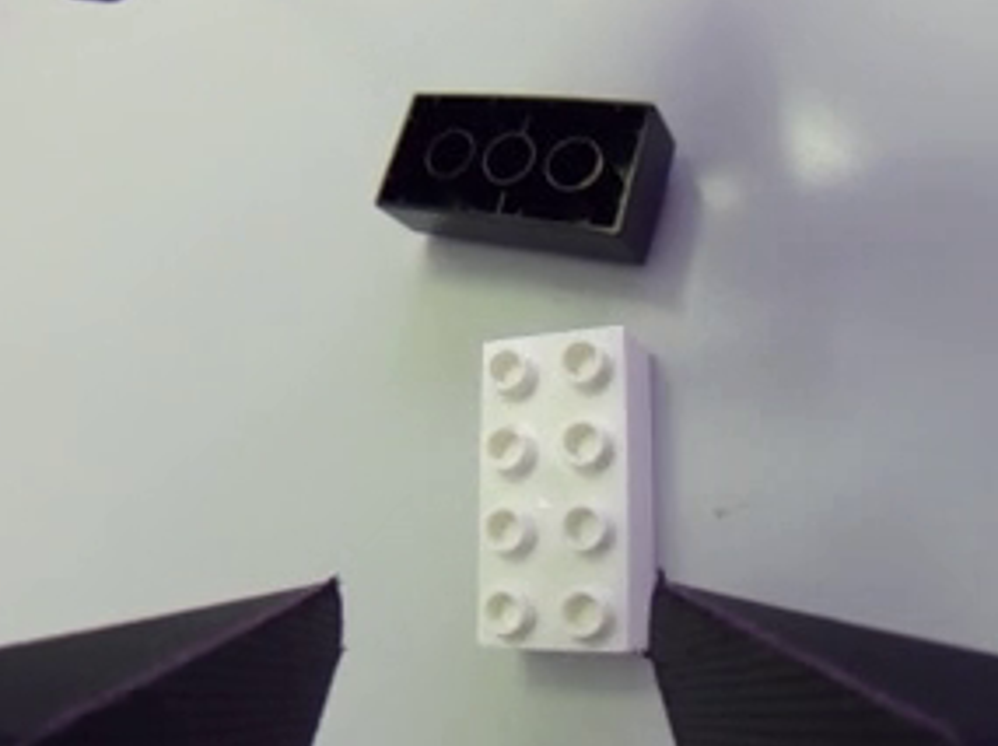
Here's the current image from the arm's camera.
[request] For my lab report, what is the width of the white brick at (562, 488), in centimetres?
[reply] 3.7 cm
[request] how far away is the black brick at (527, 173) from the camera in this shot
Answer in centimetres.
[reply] 17.1 cm
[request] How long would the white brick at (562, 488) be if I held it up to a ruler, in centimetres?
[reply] 6.7 cm
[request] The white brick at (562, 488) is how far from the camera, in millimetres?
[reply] 165 mm
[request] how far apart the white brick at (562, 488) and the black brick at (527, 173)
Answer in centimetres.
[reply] 6.9 cm
